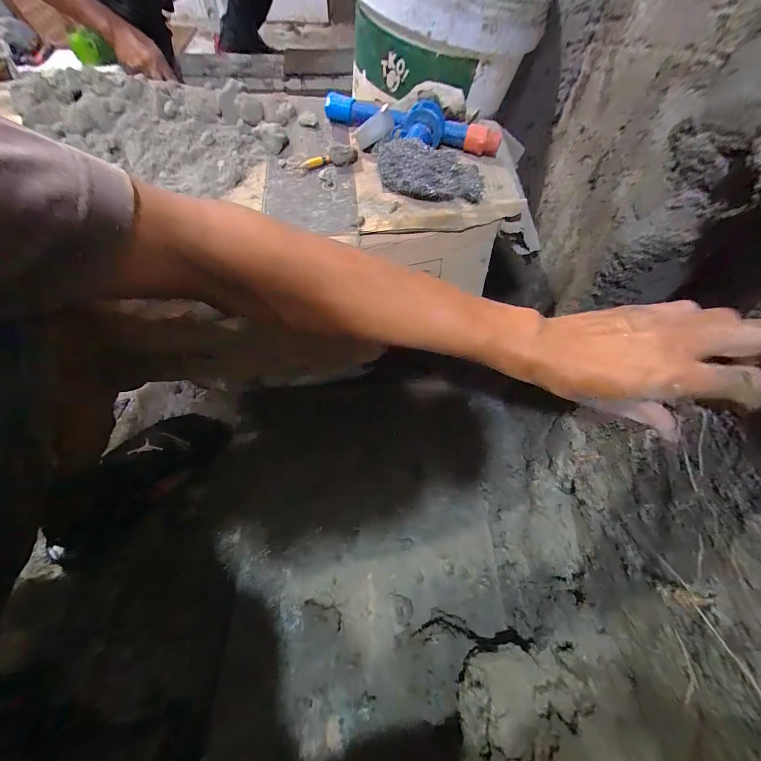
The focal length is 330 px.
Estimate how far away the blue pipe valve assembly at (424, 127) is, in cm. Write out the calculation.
Endpoints: (328, 120), (501, 132)
Real span: about 19.4 cm
Span in pixels = sqrt((501 - 328)^2 + (132 - 120)^2) = 173 px
Distance = focal length * real span / span in pixels = 330 * 19.4 / 173 = 37.0 cm
